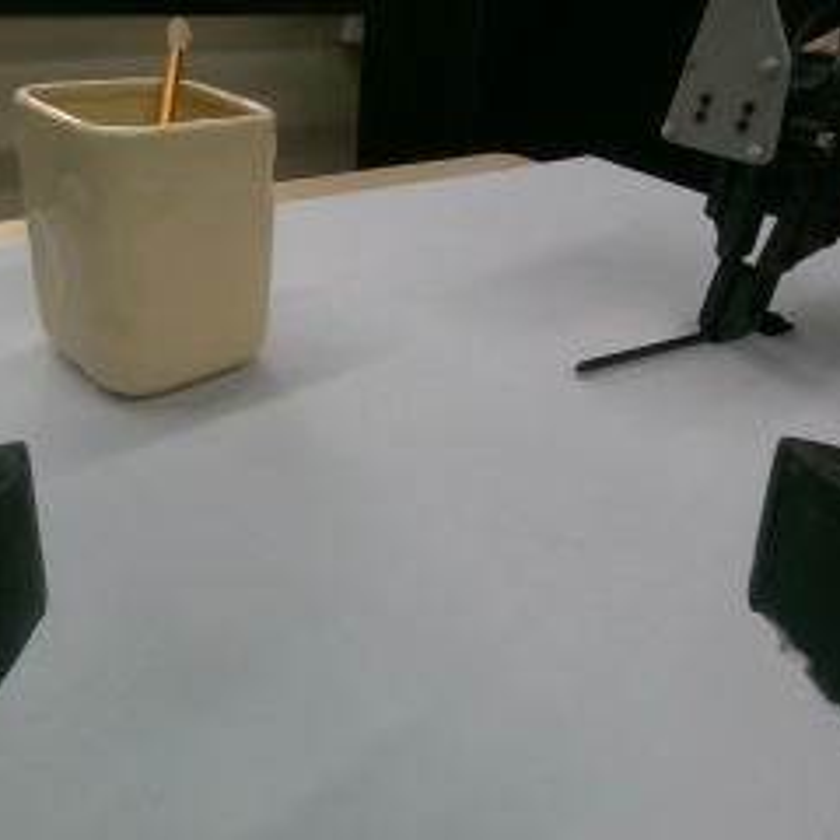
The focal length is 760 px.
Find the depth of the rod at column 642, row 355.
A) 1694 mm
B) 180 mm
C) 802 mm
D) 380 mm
D) 380 mm
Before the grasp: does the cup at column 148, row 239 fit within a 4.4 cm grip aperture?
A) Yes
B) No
B) No
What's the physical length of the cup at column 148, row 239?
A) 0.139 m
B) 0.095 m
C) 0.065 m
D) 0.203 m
A) 0.139 m
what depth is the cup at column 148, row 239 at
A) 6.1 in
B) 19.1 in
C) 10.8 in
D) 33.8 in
C) 10.8 in
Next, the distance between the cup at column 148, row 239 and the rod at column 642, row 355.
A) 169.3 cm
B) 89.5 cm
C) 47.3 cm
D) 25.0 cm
D) 25.0 cm
